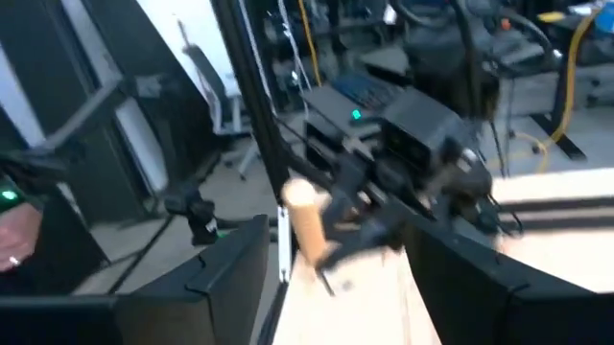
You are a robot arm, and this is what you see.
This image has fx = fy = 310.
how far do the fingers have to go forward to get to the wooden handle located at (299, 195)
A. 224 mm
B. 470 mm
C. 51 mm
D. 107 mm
C
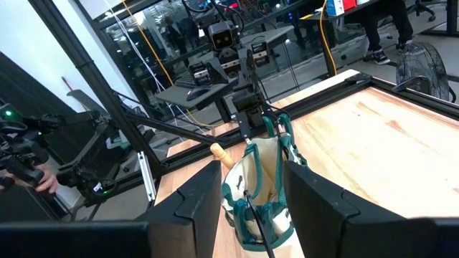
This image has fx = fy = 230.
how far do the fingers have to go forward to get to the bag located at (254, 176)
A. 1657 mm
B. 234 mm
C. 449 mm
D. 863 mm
B
